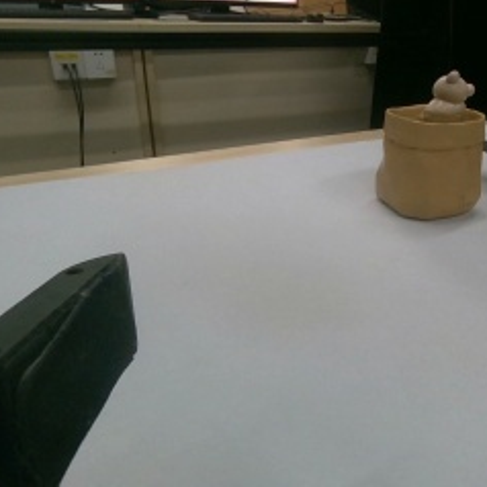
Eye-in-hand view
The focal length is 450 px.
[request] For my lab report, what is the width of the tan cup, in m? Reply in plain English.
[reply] Somewhere near 0.076 m.
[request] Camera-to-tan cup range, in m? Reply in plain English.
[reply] Approximately 0.337 m.
